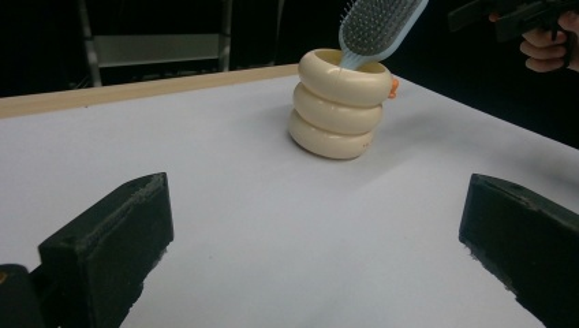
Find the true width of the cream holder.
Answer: ~0.098 m
